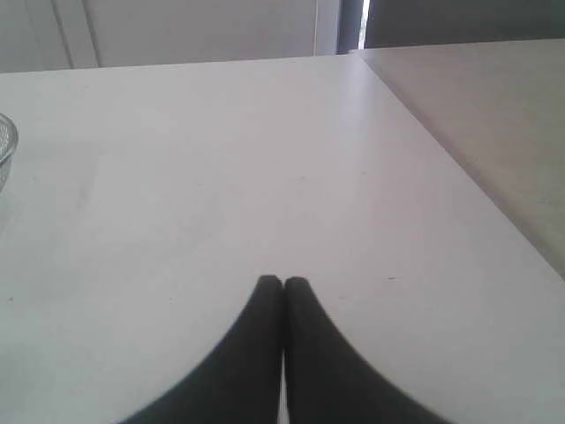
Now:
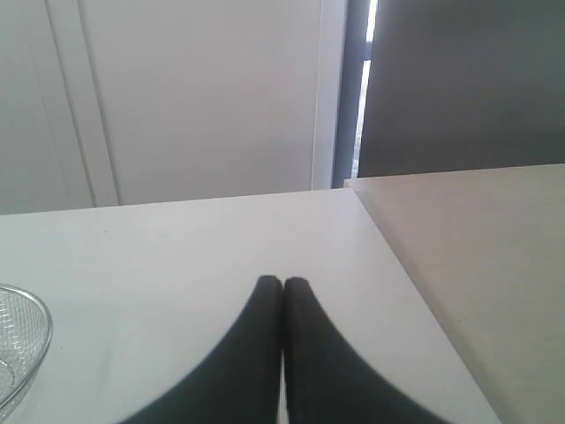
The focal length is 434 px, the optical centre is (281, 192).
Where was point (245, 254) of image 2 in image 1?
[241, 108]
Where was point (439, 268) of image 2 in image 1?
[455, 122]
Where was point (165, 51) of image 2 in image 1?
out of view
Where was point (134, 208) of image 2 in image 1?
[118, 70]
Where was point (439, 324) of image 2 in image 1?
[455, 166]
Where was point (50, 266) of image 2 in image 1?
[24, 114]
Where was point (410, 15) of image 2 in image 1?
out of view
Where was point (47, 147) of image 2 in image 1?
[23, 19]
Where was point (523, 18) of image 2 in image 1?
out of view
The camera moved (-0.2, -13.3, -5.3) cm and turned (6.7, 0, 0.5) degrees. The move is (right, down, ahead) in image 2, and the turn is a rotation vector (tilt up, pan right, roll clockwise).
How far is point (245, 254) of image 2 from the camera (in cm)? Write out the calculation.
Match in image 1: (241, 108)
Lens distortion: small
Without the rotation = (241, 108) rotated by (-6.7, 0, -0.5) degrees = (241, 160)
Shift in y = 160 − 254 = -94 px
Pixels from centre = 160 − 192 = -32 px
Depth = (focal length × move down − pixels from centre × move ahead) ÷ shift = (434 × (-13.3) − (-32) × (-5.3)) ÷ (-94) = (-5772.2 − 169.6) ÷ (-94) = -5941.8 ÷ (-94) = 63.2 cm
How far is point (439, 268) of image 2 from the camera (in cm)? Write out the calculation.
Match in image 1: (455, 122)
Lens distortion: small
Without the rotation = (455, 122) rotated by (-6.7, 0, -0.5) degrees = (453, 172)
Shift in y = 172 − 268 = -96 px
Pixels from centre = 172 − 192 = -20 px
Depth = (focal length × move down − pixels from centre × move ahead) ÷ shift = (434 × (-13.3) − (-20) × (-5.3)) ÷ (-96) = (-5772.2 − 106) ÷ (-96) = -5878.2 ÷ (-96) = 61.2 cm
